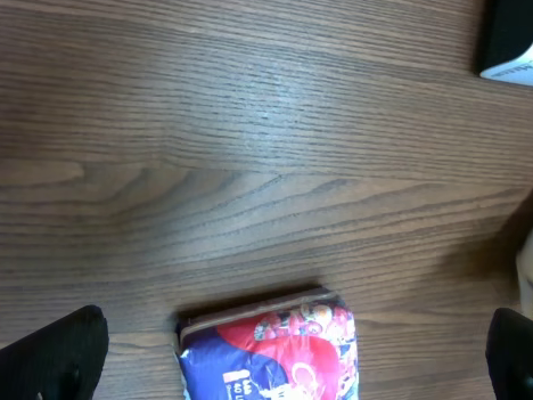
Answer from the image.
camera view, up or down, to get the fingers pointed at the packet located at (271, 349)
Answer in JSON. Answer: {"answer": "down"}
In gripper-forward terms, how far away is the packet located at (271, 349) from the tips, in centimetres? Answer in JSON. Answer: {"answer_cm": 10.2}
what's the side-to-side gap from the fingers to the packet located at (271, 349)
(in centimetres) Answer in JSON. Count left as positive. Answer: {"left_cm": 1.2}
